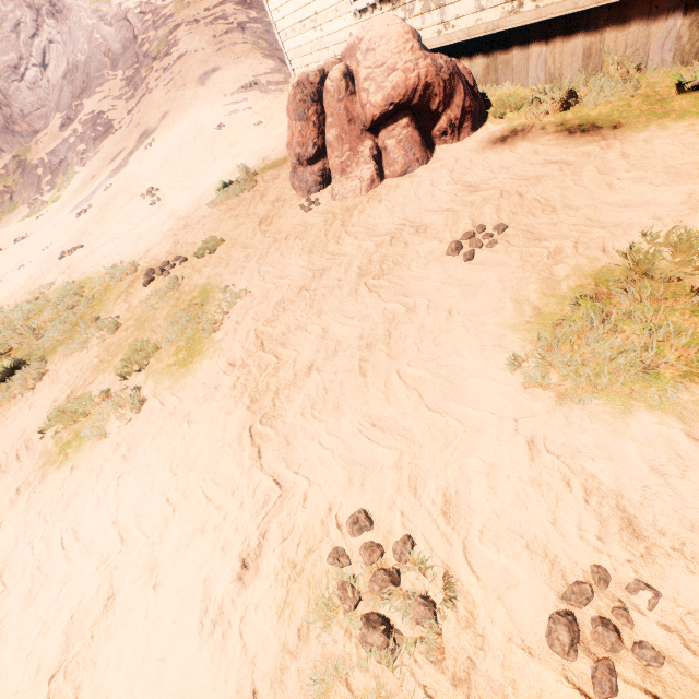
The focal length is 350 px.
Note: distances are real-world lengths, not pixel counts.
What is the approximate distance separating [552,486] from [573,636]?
2.21ft

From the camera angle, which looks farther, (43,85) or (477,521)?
(43,85)

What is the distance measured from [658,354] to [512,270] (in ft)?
4.46

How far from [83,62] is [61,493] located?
1230 inches

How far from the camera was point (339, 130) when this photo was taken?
5602 mm

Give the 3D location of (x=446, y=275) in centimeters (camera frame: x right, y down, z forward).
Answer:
(98, -75, 354)

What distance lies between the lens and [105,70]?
22.1m

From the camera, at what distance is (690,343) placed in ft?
7.32

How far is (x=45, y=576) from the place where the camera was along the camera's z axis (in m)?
2.88

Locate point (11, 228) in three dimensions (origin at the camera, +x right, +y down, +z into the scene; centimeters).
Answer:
(-1771, -632, 1831)

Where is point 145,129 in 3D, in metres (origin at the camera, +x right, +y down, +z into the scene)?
(-9.58, -10.35, 16.44)

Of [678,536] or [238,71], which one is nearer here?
[678,536]

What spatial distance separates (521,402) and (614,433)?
20.6 inches

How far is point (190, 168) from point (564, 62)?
1087 centimetres

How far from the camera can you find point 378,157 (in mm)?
5668

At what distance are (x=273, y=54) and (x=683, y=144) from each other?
19.2 metres

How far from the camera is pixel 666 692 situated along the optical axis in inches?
54.4

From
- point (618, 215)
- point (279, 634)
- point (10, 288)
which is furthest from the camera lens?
point (10, 288)

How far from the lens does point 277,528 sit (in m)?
2.39

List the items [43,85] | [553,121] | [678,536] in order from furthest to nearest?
[43,85] > [553,121] > [678,536]

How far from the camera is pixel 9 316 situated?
7.43 m

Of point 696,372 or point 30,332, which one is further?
point 30,332

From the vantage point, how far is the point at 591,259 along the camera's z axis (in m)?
3.00
